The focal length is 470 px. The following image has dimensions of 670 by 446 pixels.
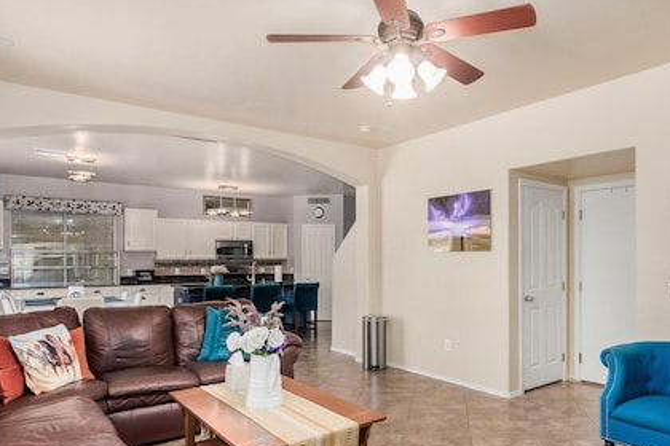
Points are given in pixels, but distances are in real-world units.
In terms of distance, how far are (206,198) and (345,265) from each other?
152 inches

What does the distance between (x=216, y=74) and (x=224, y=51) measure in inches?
15.9

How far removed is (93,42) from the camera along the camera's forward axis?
10.6ft

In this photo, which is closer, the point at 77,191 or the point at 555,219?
the point at 555,219

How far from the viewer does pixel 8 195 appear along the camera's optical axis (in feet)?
26.2

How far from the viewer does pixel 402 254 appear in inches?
216

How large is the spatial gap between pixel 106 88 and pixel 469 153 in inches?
126

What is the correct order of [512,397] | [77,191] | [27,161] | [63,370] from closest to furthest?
1. [63,370]
2. [512,397]
3. [27,161]
4. [77,191]

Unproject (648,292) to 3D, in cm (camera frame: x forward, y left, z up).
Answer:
(316, -228, -50)

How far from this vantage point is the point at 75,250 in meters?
8.34

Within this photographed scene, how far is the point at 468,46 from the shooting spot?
297 cm

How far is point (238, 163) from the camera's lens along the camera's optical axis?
22.2 feet

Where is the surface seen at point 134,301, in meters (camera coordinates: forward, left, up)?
(5.72, 2.25, -0.92)

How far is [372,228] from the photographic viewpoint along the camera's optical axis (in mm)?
5756

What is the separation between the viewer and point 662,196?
3.11 metres

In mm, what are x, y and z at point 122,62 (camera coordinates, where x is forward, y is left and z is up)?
(3524, 1409, 1068)

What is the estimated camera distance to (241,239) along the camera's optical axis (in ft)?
32.0

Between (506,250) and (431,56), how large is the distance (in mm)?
2405

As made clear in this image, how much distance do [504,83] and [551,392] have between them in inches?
113

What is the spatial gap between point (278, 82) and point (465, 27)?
191 cm

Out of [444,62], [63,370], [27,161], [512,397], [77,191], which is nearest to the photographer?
[444,62]

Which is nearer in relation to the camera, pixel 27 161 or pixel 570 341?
pixel 570 341

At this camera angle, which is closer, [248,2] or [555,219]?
[248,2]
